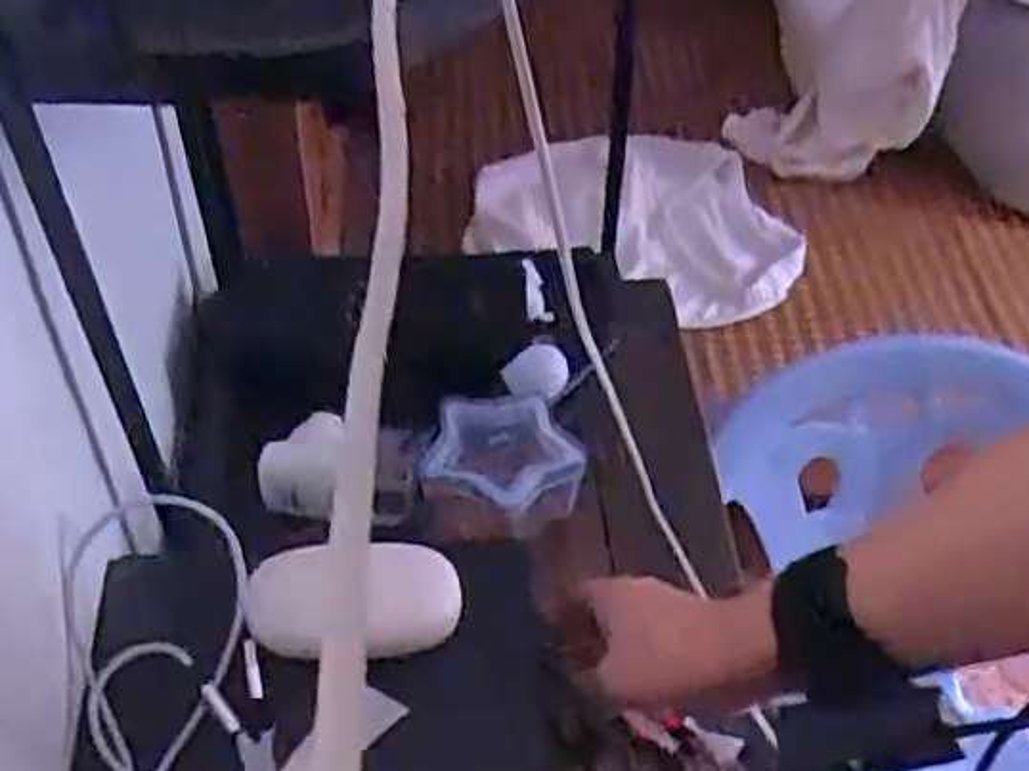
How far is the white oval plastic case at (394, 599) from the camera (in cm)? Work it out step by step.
Edges: (245, 607), (463, 601)
True size: about 10.2 cm
Size in the image = sqrt((463 - 245)^2 + (607 - 601)^2) = 218 px
Focal length: about 1150 px
Depth = focal length * true size / size in the image = 1150 * 10.2 / 218 = 53.8 cm
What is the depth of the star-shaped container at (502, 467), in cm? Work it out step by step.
Edges: (419, 464), (587, 464)
True size: about 8.8 cm
Size in the image = 587 - 419 = 168 px
Depth = focal length * true size / size in the image = 1150 * 8.8 / 168 = 60.2 cm
